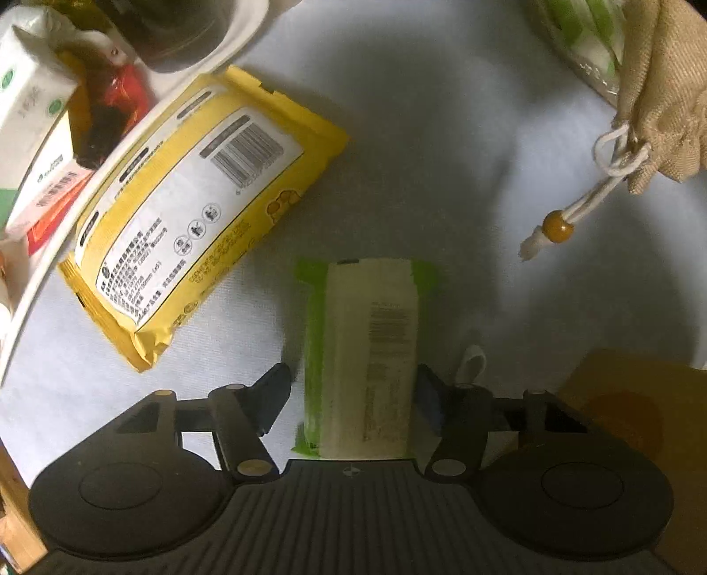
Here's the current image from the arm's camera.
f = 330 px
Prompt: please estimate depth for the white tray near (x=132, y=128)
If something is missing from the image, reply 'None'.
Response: 145 mm

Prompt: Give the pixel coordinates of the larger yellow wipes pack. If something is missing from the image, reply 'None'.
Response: (x=194, y=207)

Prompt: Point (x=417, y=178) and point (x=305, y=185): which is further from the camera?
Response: point (x=417, y=178)

